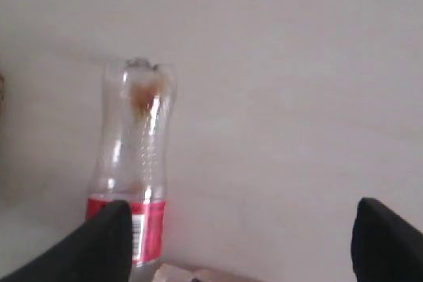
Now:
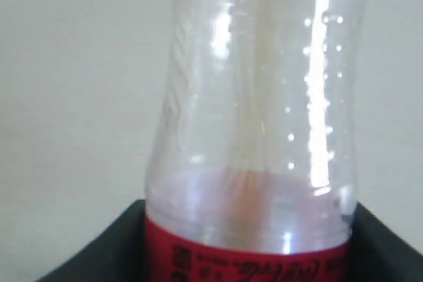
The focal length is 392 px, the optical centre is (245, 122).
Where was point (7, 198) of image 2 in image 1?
[49, 157]
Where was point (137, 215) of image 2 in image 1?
on the gripper
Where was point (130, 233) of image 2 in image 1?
on the gripper
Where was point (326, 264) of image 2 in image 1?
on the gripper
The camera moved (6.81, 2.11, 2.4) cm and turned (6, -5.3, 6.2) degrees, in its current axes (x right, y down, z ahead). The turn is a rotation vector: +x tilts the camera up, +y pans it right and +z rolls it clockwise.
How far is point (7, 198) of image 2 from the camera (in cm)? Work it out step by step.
Same point in image 1: (49, 157)
Lens distortion: small
Corrected for the turn = (49, 157) rotated by (-6, 5.3, -6.2) degrees = (96, 215)
Shift in x = 96 - 7 = 89 px
Pixels from centre = 96 - 245 = -149 px
Depth = (focal length · move right - pixels from centre · move ahead) / shift = (392 · 6.81 - (-149) · 2.4) / 89 = (2669.52 - (-357.6)) / 89 = 3027.12 / 89 = 34.0 cm
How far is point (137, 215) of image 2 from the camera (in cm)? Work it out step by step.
Same point in image 1: it moves with the camera, so can't triangulate
Estimated depth ≈ 10.3 cm
